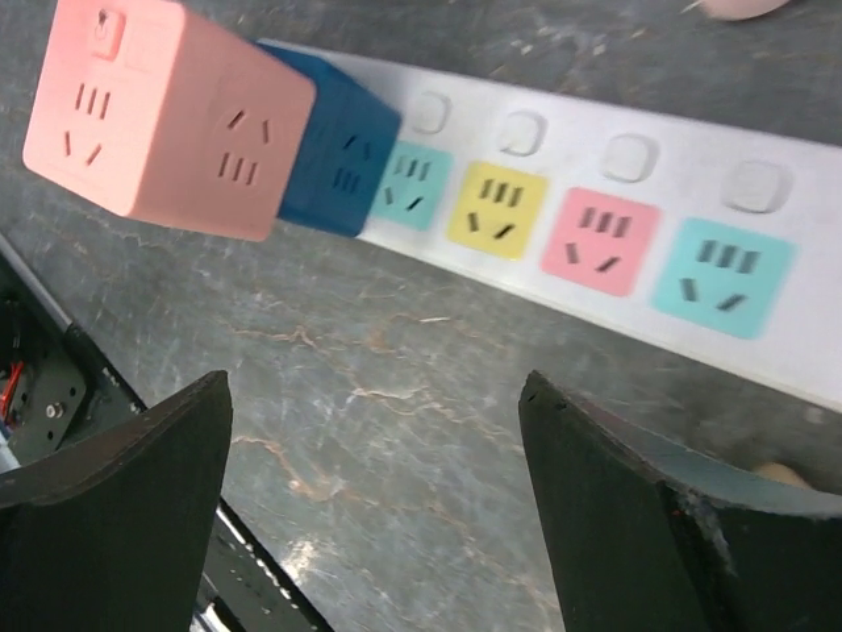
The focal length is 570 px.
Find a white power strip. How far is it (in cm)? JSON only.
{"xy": [730, 242], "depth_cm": 19.0}
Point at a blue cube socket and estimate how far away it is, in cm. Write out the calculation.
Position in the image: (350, 132)
Opposite edges: (296, 222), (334, 68)
Span in pixels = √((334 - 296)² + (222 - 68)²) = 159 px
True span ≈ 5.7 cm
Depth = focal length · true span / span in pixels = 570 · 5.7 / 159 = 20.4 cm
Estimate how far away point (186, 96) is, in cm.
15.5
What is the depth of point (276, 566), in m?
0.31
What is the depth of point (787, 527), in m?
0.05
